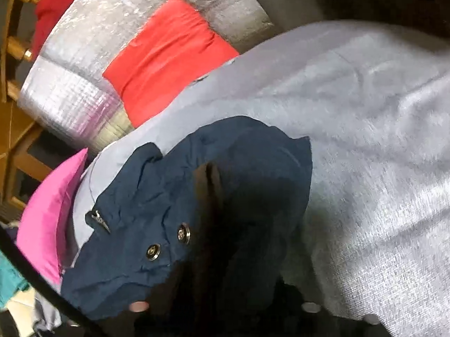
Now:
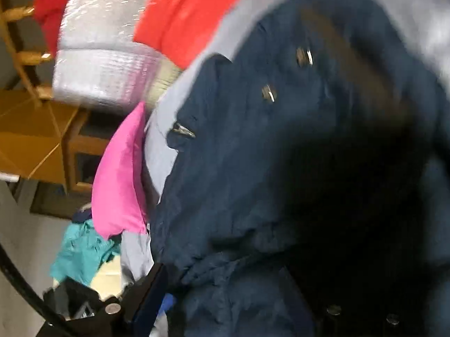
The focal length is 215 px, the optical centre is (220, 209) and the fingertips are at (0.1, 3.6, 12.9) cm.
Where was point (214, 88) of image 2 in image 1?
[131, 194]
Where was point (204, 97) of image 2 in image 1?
[122, 198]
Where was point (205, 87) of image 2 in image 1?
[127, 184]
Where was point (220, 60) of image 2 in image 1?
[150, 157]
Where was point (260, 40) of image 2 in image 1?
[183, 163]
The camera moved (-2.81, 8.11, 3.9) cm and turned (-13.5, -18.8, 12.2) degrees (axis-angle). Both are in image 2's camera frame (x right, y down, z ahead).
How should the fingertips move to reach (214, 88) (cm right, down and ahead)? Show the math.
Same point in image 1: (131, 194)
Lens distortion: too large to triangulate
Depth by eye: about 24.4 cm
Right of the camera: about -0.9 cm
Down from the camera: about -15.6 cm
From the fingertips = (right, down, depth) - fingertips = (-0.9, -15.6, 24.4) - (0.1, 3.6, 12.9) = (-1.0, -19.2, 11.5) cm
Is that point where the fingertips would close? no
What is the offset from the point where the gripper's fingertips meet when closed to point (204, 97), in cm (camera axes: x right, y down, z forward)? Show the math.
Same point in image 1: (122, 198)
Lens distortion: too large to triangulate
Depth by eye: about 25.4 cm
Right of the camera: about -2.2 cm
Down from the camera: about -14.7 cm
From the fingertips = (right, down, depth) - fingertips = (-2.2, -14.7, 25.4) - (0.1, 3.6, 12.9) = (-2.3, -18.3, 12.5) cm
Is that point where the fingertips would close? no
